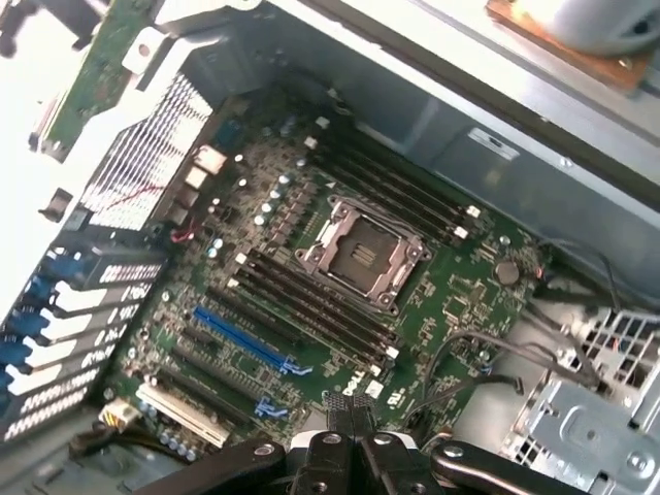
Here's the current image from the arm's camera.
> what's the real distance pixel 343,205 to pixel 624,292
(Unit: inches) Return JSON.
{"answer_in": 9.6}
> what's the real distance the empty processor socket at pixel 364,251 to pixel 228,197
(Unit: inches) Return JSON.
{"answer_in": 5.1}
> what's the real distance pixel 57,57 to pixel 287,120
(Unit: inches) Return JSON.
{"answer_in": 9.1}
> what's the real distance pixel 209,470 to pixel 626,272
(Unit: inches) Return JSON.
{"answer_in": 13.4}
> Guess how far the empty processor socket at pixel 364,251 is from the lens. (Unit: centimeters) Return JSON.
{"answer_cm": 35.2}
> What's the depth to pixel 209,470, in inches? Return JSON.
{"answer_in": 3.2}
